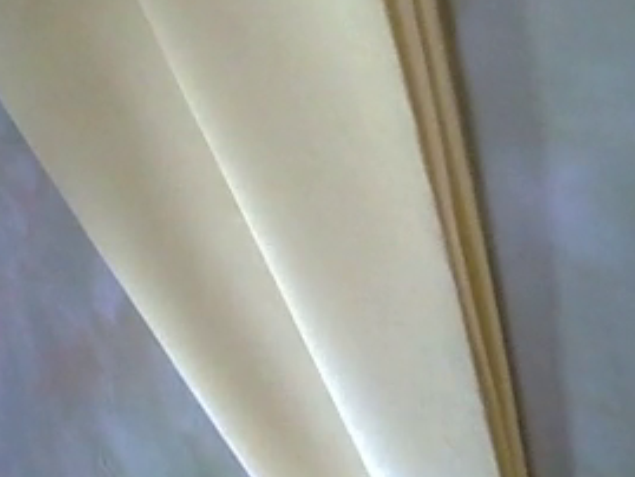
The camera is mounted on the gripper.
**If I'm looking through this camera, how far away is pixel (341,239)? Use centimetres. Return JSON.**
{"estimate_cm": 7.8}

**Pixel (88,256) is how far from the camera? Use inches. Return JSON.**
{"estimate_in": 5.1}

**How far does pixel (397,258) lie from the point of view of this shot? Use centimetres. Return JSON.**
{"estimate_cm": 7.2}

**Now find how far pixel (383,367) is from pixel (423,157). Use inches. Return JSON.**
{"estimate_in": 0.8}

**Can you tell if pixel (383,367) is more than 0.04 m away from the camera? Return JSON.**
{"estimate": true}

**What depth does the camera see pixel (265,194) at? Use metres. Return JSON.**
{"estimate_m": 0.085}

